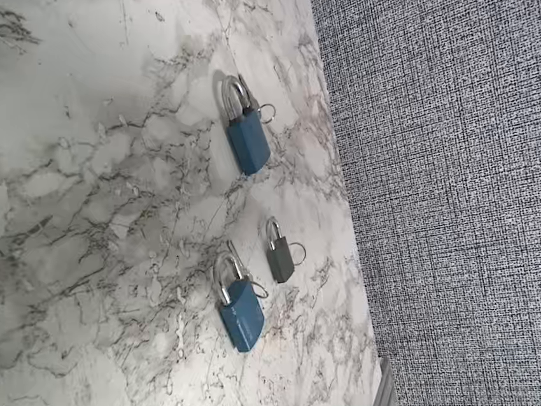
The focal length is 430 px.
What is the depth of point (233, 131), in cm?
33.0
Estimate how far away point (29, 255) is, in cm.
16.7
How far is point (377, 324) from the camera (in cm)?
75.6
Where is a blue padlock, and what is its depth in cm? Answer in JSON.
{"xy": [241, 314], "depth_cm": 28.4}
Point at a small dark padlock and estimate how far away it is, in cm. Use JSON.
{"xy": [280, 250], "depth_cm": 37.4}
